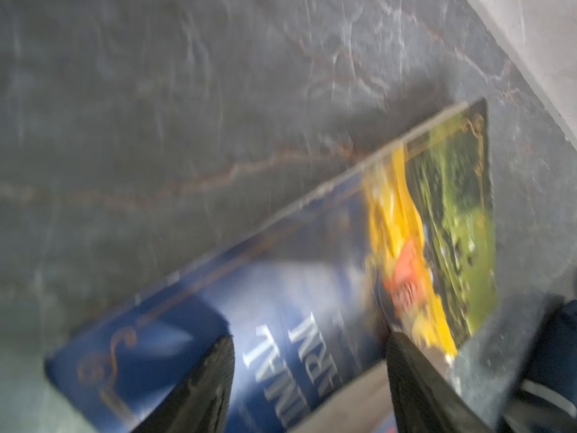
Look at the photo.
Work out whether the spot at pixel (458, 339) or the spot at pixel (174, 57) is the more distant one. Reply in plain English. It would be the spot at pixel (458, 339).
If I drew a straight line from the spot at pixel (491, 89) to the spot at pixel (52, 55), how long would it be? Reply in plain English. 22.7 centimetres or so.
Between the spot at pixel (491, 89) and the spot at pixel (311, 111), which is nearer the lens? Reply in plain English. The spot at pixel (311, 111) is nearer.
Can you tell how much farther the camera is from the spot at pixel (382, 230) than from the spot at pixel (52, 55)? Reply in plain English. by 4.1 centimetres
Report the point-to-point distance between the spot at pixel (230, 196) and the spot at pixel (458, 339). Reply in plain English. 17.4 centimetres
